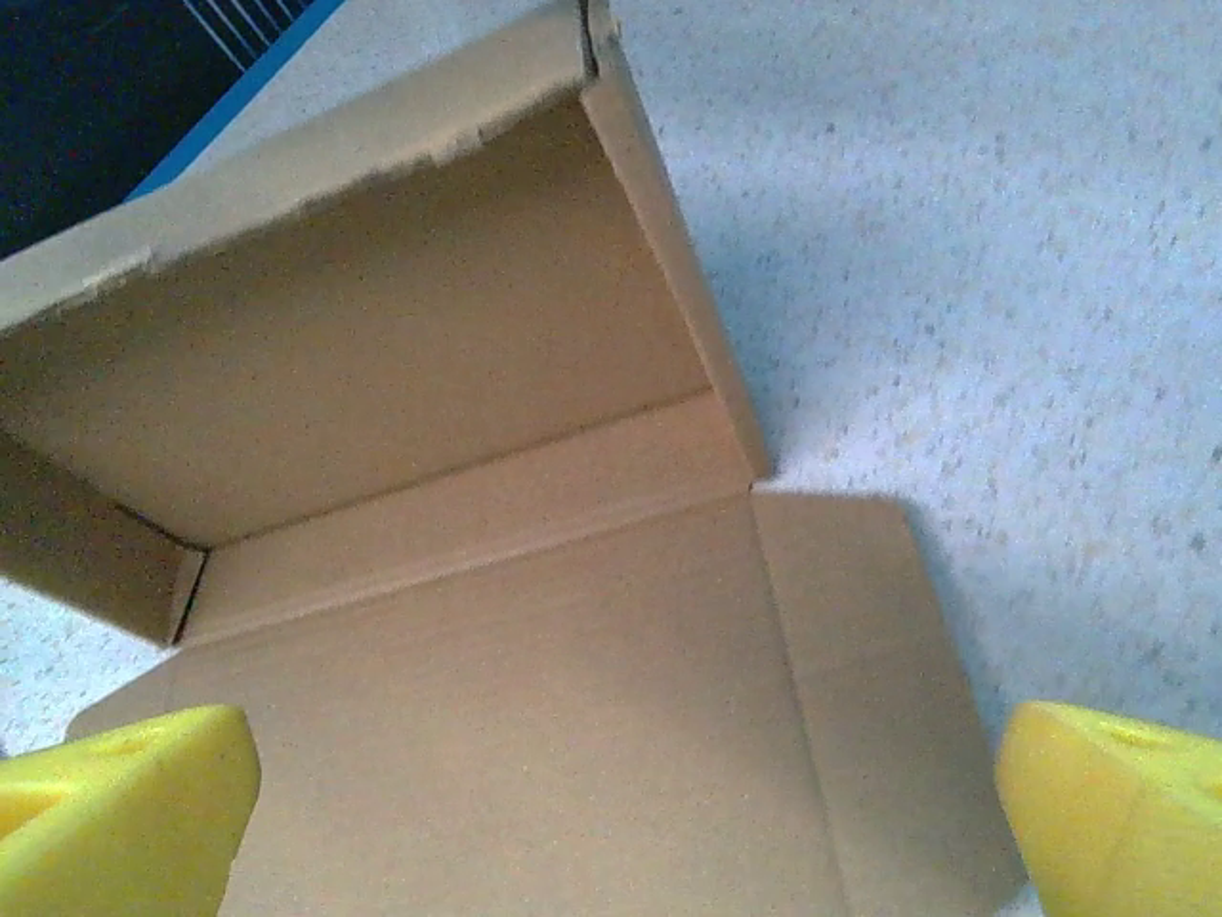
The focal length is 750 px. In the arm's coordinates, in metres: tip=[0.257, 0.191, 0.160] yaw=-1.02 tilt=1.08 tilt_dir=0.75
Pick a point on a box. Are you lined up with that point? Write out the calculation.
Box: at (375, 409)
Spot straight below the gripper: (806, 863)
Offset right in the picture ≈ -0.135 m
Offset up in the picture ≈ 0.157 m
Picture right, in the arm's axes = (cos(yaw), sin(yaw)) = (cos(-1.02), sin(-1.02)) = (0.523, -0.852)
Picture up, in the arm's axes = (-sin(yaw), cos(yaw)) = (0.852, 0.523)
Move = offset right · picture right + offset up · picture up = -0.135 · (0.523, -0.852) + 0.157 · (0.852, 0.523) = (0.063, 0.197) m
Goal = tip + move = (0.257, 0.191) + (0.063, 0.197) = (0.320, 0.388) m
Length of the move = √(0.063² + 0.197²) = 0.207 m
Lined up (within 0.02 m)? 0.207 ≥ 0.02, so no
